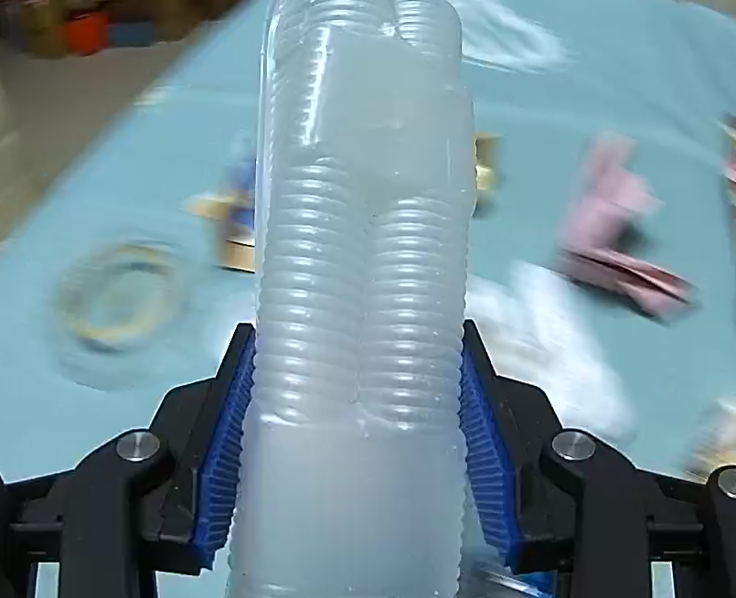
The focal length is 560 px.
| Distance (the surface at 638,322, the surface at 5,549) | 247 mm |
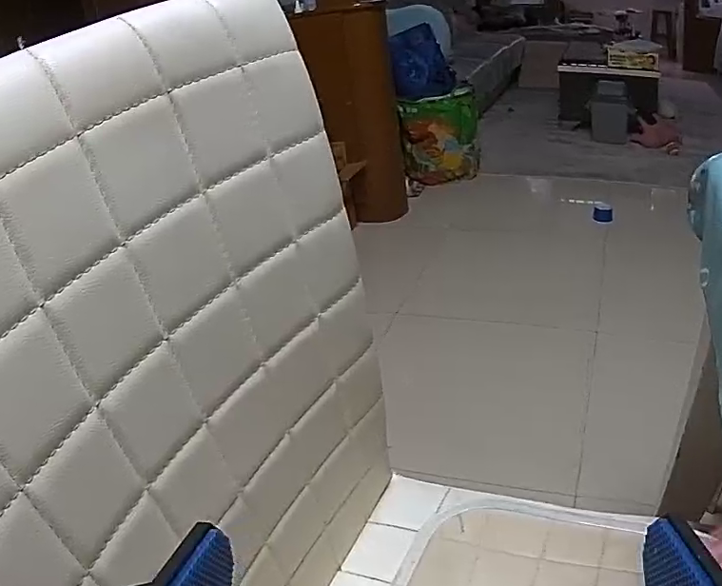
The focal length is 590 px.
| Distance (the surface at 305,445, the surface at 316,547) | 110 mm |
